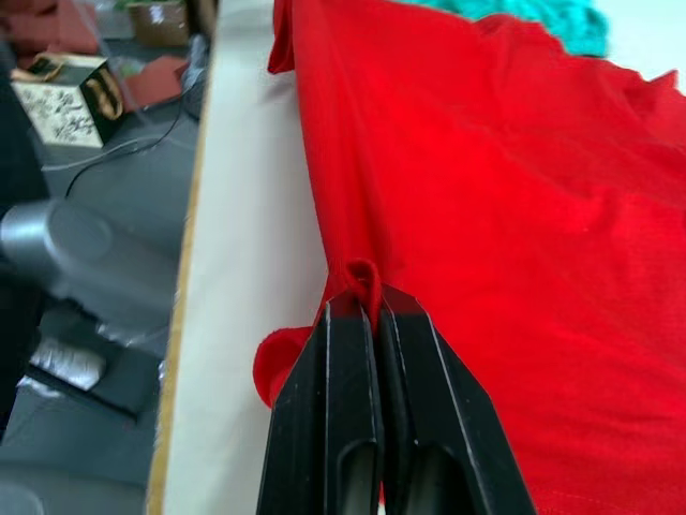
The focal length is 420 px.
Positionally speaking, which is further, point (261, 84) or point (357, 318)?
point (261, 84)

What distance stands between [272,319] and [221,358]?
0.03 meters

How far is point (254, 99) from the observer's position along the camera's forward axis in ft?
1.05

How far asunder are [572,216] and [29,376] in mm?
820

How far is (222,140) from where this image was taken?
0.28 metres

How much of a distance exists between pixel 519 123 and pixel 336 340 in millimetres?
278

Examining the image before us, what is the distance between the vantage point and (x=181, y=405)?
165 millimetres

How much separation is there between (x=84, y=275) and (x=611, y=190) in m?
0.41

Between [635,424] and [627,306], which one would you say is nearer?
[635,424]

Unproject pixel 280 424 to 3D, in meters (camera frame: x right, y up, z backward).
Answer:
(-0.009, -0.024, -0.060)

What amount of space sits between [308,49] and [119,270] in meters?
0.28

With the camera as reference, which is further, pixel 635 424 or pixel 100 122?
pixel 100 122

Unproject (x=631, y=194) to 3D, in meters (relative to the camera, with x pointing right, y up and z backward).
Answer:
(0.170, 0.035, -0.248)

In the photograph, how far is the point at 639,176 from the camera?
0.26 m

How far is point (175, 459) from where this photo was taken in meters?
0.15

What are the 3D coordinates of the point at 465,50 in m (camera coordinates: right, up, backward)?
(0.092, 0.155, -0.319)

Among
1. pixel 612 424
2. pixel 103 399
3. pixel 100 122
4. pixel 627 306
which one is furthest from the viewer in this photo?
pixel 100 122

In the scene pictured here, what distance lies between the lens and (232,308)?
197mm

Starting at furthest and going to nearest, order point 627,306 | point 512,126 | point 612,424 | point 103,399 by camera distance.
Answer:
point 103,399
point 512,126
point 627,306
point 612,424

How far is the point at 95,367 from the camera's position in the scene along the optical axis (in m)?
0.86

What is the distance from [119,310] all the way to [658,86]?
0.52 meters

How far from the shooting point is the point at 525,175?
252 millimetres

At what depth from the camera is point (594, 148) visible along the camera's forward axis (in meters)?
0.28
